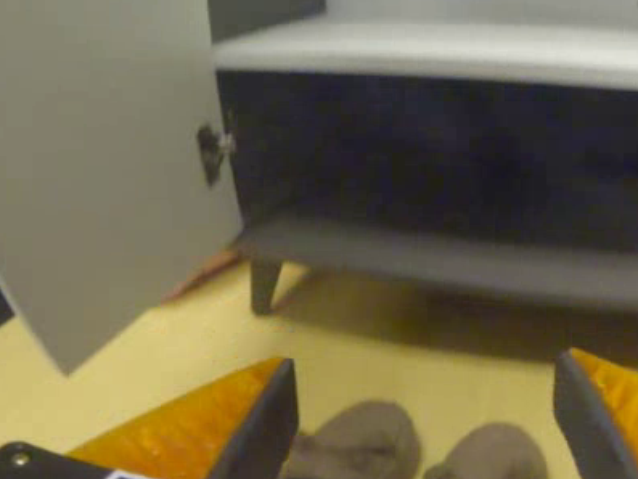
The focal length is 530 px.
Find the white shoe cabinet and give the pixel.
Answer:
[498,50]

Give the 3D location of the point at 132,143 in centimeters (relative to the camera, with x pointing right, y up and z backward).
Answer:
(-14.4, 7.6, -37.2)

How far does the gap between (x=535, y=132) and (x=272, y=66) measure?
367mm

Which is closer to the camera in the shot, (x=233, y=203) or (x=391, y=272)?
(x=391, y=272)

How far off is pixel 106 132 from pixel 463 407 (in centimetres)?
38.5

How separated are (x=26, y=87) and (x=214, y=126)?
0.200m

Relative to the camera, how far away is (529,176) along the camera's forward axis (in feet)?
1.807

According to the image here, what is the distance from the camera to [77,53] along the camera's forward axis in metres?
0.303

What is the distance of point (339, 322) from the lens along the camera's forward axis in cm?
55.9

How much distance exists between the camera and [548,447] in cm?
37.0

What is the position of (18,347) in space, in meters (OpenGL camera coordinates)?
(-0.425, -0.188, -0.629)

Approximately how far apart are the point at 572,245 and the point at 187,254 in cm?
34.3

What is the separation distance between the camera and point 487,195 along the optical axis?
524mm

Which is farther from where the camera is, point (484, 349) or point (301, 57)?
point (484, 349)

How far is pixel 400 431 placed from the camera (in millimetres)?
363

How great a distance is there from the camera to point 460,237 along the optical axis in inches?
18.16

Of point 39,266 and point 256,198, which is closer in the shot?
point 39,266

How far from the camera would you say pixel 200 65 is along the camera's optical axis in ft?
1.371
